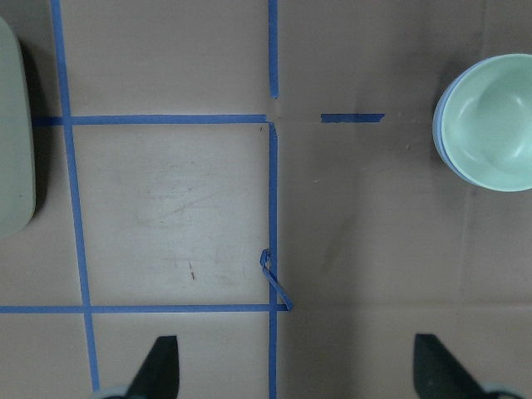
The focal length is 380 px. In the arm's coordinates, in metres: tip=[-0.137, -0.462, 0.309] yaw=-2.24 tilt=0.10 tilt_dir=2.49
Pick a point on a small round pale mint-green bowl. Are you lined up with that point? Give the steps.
Small round pale mint-green bowl: pixel (483, 115)
Where the gripper would land: (277, 196)
Error right in the image ≈ 0.236 m
Error up in the image ≈ 0.093 m
Image right, in the arm's axes = (cos(yaw), sin(yaw)) = (cos(-2.24), sin(-2.24)) = (-0.620, -0.784)
Image up, in the arm's axes = (-sin(yaw), cos(yaw)) = (0.784, -0.620)
Move = error right × image right + error up × image up = 0.236 × (-0.620, -0.784) + 0.093 × (0.784, -0.620) = (-0.073, -0.243) m
Target = tip + move = (-0.137, -0.462) + (-0.073, -0.243) = (-0.210, -0.705) m
Length of the move = √((-0.073)² + (-0.243)²) = 0.254 m
Lined up (within 0.02 m)? 0.254 ≥ 0.02, so no
